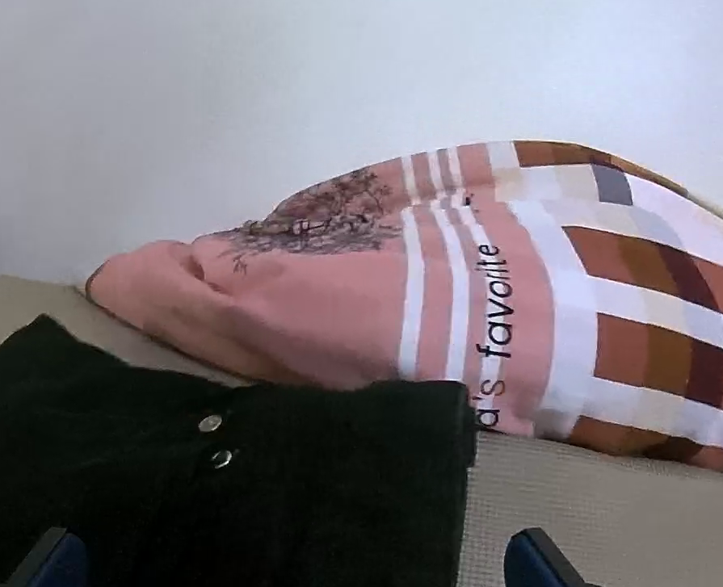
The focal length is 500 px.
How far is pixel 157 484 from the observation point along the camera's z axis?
0.517 feet

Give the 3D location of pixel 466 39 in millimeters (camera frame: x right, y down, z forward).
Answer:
(97, -226, 394)

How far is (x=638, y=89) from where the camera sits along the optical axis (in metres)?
0.372

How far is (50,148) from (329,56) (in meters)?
0.347

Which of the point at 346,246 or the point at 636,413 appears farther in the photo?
the point at 346,246

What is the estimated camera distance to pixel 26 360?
0.222 metres

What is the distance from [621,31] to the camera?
1.175 ft

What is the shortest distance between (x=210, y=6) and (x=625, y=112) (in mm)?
392

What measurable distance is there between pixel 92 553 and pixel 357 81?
16.31 inches

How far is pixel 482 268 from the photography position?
262mm

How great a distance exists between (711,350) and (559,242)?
4.29 inches

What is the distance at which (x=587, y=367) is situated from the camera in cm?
23.2

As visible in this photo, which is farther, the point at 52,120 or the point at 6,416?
the point at 52,120

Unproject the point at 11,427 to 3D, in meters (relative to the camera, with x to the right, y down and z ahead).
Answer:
(-0.157, 0.055, 0.178)

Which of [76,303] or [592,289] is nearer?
[592,289]

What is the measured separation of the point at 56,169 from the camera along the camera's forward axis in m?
0.505

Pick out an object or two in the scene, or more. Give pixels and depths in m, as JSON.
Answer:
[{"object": "beige woven mat", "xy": [662, 551], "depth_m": 0.186}, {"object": "black pants", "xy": [218, 527], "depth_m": 0.139}]

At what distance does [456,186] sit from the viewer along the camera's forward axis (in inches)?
16.11
